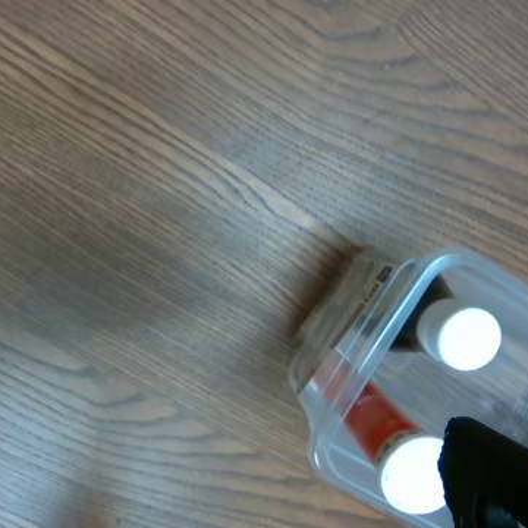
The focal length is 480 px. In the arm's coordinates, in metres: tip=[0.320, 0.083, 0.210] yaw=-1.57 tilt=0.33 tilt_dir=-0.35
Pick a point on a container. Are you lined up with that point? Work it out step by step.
Container: at (514, 393)
Going straight down, the gripper lands at: (171, 268)
Gap right in the picture: about 0.253 m
Gap up in the picture: about -0.097 m
Picture right, in the arm's axes = (cos(yaw), sin(yaw)) = (cos(-1.57), sin(-1.57)) = (0.001, -1.000)
Picture up, in the arm's axes = (-sin(yaw), cos(yaw)) = (1.000, 0.001)
Move = gap right * picture right + gap up * picture up = 0.253 * (0.001, -1.000) + (-0.097) * (1.000, 0.001) = (-0.097, -0.253) m
New position = tip + move = (0.320, 0.083) + (-0.097, -0.253) = (0.223, -0.170) m
Distance to move = sqrt((-0.097)^2 + (-0.253)^2) = 0.271 m
Lined up (within 0.02 m)? 0.271 >= 0.02, so no
